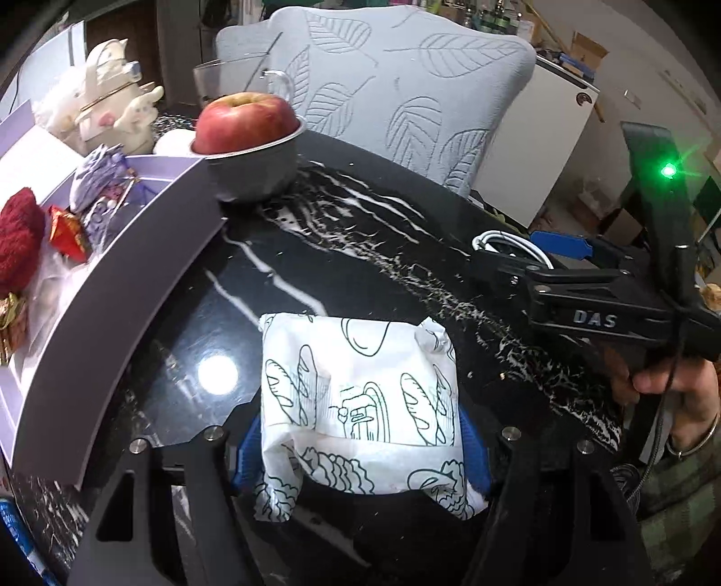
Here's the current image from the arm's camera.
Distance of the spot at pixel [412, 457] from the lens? 7.8 centimeters
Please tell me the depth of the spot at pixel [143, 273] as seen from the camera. 12.1 centimeters
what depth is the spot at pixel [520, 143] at 103.1 centimeters
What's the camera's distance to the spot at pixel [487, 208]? 140.3 centimeters
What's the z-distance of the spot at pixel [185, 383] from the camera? 12.0 centimeters
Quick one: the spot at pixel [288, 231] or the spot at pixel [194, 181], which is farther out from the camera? the spot at pixel [288, 231]
